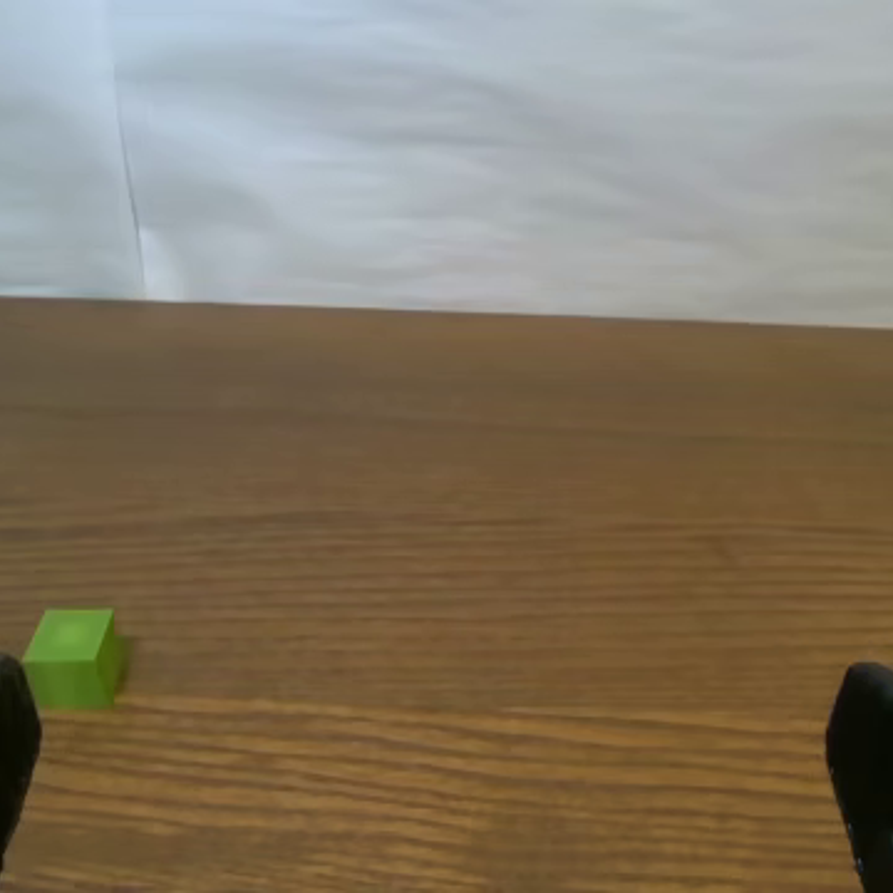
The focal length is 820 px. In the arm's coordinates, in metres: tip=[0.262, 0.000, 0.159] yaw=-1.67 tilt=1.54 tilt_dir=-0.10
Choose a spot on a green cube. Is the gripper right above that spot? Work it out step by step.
Green cube: pixel (75, 646)
Going straight down, the gripper lands: below the image
Error right in the image ≈ -0.132 m
Error up in the image ≈ 0.153 m
Image right, in the arm's axes = (cos(yaw), sin(yaw)) = (cos(-1.67), sin(-1.67)) = (-0.099, -0.995)
Image up, in the arm's axes = (-sin(yaw), cos(yaw)) = (0.995, -0.099)
Move = error right · image right + error up · image up = -0.132 · (-0.099, -0.995) + 0.153 · (0.995, -0.099) = (0.165, 0.116) m
New position = tip + move = (0.262, 0.000) + (0.165, 0.116) = (0.427, 0.116) m
Length of the move = √(0.165² + 0.116²) = 0.202 m
Lined up (within 0.02 m)? 0.202 ≥ 0.02, so no
